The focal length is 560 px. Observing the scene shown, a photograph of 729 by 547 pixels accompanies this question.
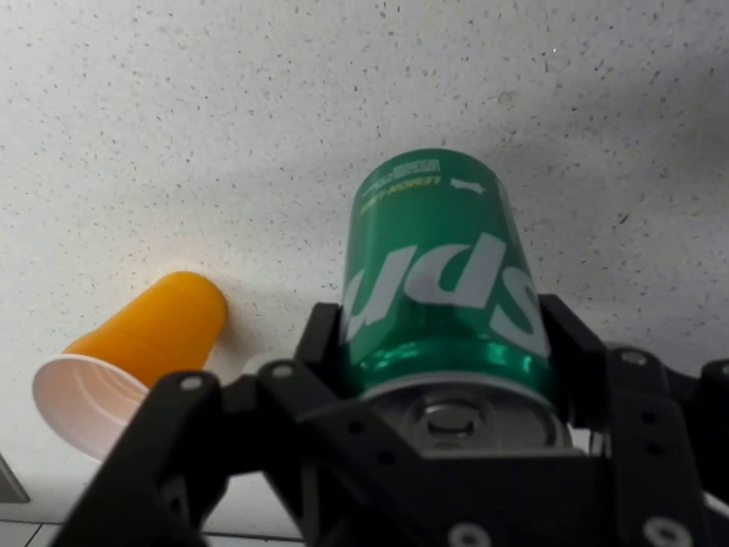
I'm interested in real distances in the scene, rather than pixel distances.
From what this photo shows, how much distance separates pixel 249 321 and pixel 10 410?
294mm

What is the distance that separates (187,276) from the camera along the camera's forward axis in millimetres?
382

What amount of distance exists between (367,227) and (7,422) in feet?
1.737

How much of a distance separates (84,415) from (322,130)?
234 millimetres

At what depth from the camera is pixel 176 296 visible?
0.359 metres

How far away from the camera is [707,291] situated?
0.330m

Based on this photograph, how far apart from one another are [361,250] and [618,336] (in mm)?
255

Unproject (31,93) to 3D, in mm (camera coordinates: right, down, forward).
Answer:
(-205, -110, 331)

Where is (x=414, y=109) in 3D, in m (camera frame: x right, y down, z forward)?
(0.026, -0.088, 0.300)

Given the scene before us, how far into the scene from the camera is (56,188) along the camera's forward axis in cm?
36.5

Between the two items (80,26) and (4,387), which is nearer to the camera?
(80,26)

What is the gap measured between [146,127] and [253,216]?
83mm

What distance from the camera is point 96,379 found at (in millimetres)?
347

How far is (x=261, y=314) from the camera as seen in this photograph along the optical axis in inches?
15.67

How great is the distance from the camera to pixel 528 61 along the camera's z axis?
0.909 ft

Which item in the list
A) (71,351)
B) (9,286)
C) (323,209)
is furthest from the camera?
(9,286)

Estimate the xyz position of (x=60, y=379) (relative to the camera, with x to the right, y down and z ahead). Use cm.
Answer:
(-18.2, 6.4, 32.4)

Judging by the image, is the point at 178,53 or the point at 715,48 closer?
the point at 715,48

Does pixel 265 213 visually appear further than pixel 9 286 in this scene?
No

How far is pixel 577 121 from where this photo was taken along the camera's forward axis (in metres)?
0.288

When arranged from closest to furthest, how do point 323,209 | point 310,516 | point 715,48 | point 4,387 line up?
point 310,516
point 715,48
point 323,209
point 4,387

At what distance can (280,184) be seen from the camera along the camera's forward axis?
338 millimetres

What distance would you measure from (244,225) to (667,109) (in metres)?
0.243
